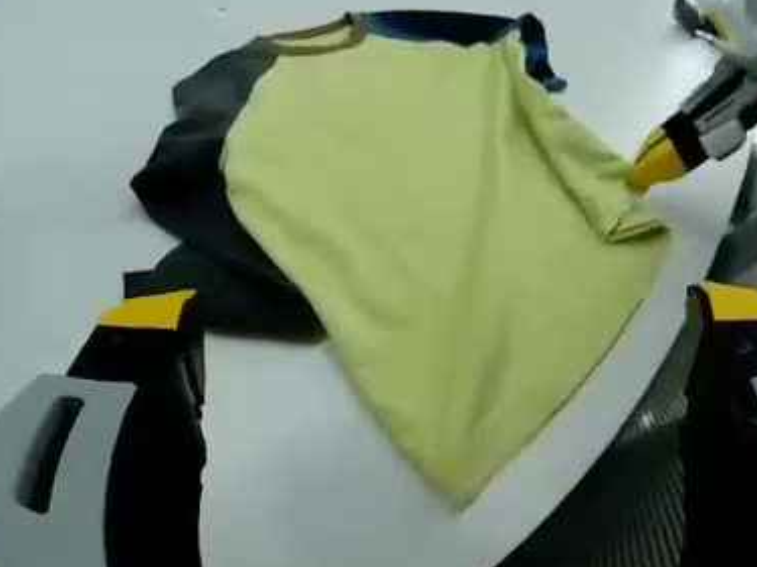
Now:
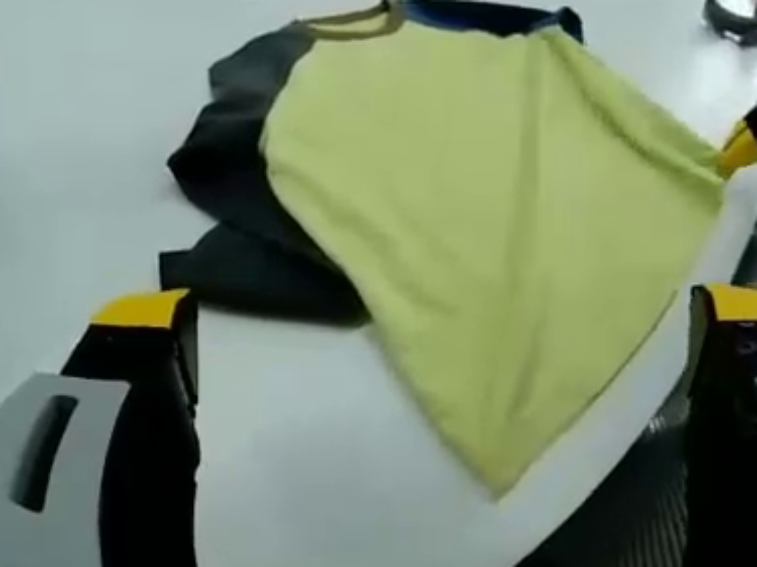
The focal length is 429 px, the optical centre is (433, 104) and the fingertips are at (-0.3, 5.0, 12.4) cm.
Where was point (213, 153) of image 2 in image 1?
[174, 173]
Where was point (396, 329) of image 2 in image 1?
[352, 345]
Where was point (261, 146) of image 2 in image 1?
[221, 165]
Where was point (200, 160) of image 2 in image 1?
[162, 180]
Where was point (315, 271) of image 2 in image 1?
[273, 290]
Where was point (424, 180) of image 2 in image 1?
[382, 195]
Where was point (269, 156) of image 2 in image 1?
[229, 175]
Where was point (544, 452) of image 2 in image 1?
[505, 466]
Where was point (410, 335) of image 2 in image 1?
[366, 351]
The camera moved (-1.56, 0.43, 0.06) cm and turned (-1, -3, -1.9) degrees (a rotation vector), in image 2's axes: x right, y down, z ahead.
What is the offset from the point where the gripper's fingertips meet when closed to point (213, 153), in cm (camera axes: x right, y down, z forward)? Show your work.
Same point in image 1: (174, 173)
Lens distortion: too large to triangulate
Depth by eye ≈ 24.5 cm
Right of the camera ≈ -13.9 cm
Down from the camera ≈ 3.1 cm
Offset = (right, down, depth) − fingertips = (-13.9, 3.1, 24.5) − (-0.3, 5.0, 12.4) = (-13.6, -1.9, 12.1) cm
If I closed now, would that point be between the fingertips? no
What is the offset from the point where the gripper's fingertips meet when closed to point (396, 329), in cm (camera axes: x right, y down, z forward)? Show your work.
Same point in image 1: (352, 345)
Lens distortion: too large to triangulate
Depth by eye ≈ 18.9 cm
Right of the camera ≈ -1.8 cm
Down from the camera ≈ 11.1 cm
Offset = (right, down, depth) − fingertips = (-1.8, 11.1, 18.9) − (-0.3, 5.0, 12.4) = (-1.5, 6.1, 6.5) cm
If I closed now, would that point be between the fingertips? no
